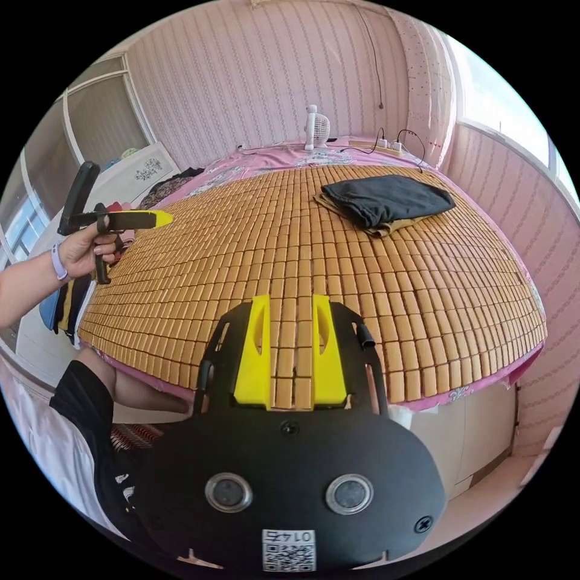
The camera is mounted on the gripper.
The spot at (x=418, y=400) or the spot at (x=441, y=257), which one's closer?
It's the spot at (x=418, y=400).
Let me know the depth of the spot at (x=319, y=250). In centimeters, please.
The spot at (x=319, y=250) sits about 32.0 cm away.
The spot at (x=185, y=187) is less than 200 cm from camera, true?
Yes.
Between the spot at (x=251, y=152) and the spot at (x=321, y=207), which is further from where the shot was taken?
The spot at (x=251, y=152) lies farther out.
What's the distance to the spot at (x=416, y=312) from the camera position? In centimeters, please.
Roughly 22.0 cm.
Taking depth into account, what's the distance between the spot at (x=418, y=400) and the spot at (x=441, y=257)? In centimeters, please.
Looks like 27.6 cm.
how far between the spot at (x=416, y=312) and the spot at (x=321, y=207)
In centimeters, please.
Just about 34.2 cm.
